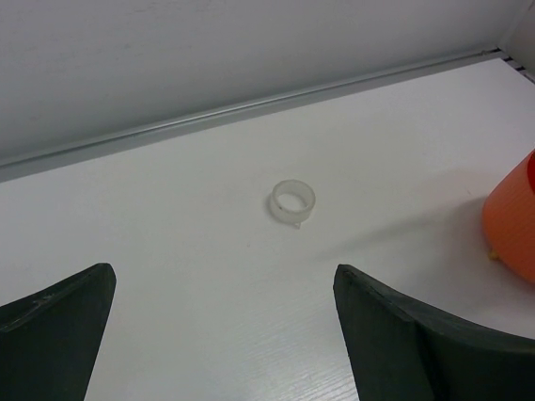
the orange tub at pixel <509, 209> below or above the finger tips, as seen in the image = above
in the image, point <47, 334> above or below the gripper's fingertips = below
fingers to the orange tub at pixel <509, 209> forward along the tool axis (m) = 0.169
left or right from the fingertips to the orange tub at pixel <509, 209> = right
